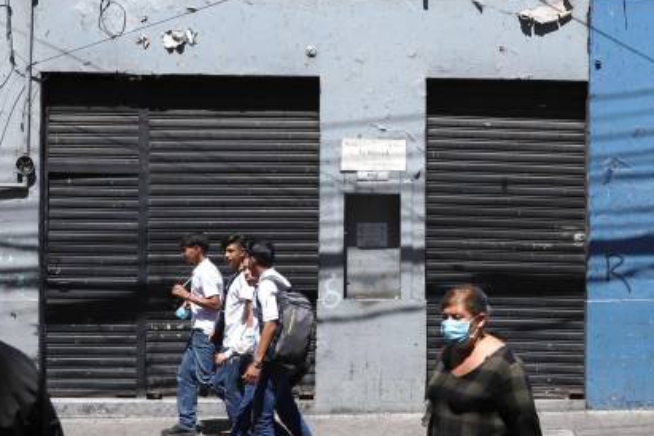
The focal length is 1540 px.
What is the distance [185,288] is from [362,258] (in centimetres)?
176

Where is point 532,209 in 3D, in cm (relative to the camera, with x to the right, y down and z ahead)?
(200, -9, 1492)

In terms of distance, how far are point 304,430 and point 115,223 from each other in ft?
16.4

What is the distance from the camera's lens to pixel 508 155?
14938 millimetres

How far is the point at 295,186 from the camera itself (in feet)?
49.1

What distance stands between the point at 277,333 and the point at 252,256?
0.86 metres

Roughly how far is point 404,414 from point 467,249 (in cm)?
172

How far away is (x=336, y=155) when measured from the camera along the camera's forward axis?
48.6ft

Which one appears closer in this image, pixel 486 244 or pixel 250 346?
pixel 250 346

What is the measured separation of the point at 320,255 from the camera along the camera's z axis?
48.6ft

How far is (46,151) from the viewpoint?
15090mm

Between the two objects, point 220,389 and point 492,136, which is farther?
point 492,136

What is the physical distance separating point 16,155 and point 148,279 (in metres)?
1.71

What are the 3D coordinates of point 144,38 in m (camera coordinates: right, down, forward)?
(-1.73, -1.70, 14.87)

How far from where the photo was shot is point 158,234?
15.0 meters

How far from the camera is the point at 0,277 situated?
14.9 m

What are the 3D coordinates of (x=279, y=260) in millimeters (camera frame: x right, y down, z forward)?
(-461, 410, 14995)

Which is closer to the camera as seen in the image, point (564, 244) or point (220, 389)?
point (220, 389)

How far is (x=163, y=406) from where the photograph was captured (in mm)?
14825

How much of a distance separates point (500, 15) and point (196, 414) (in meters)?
4.81

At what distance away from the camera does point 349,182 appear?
48.5 feet
